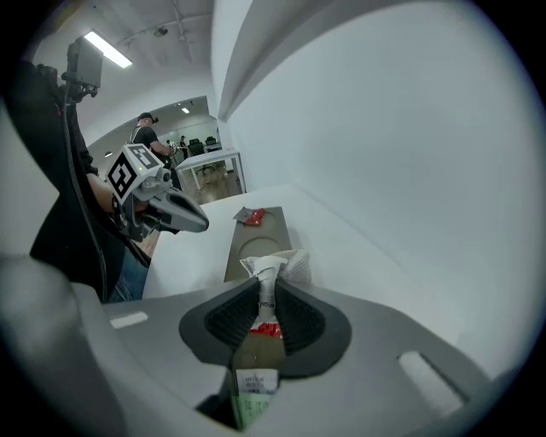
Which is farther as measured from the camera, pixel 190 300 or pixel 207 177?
pixel 207 177

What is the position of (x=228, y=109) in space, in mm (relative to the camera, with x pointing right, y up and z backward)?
(-738, 1805, -1760)

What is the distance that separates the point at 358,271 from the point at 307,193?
1.235 ft

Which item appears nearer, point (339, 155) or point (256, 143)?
point (339, 155)

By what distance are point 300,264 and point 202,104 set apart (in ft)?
20.70

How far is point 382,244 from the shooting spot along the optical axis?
269 mm

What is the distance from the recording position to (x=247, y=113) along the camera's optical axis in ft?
3.20

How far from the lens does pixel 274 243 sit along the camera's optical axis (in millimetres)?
247

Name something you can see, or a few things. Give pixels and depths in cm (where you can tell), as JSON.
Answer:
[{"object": "green packet", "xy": [252, 387]}, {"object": "crumpled white packet", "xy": [272, 266], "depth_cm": 10.9}]

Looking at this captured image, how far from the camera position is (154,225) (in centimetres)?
19.3

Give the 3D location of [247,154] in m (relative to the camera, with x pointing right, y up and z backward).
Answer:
(-0.281, 0.730, -1.421)

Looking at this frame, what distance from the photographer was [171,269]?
27.4 centimetres

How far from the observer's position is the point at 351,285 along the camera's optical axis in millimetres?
219

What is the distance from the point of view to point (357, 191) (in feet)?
1.02

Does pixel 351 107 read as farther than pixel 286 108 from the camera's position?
No

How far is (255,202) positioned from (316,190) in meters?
0.25

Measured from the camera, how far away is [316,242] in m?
0.32

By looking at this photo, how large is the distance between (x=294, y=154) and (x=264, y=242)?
46.5 cm
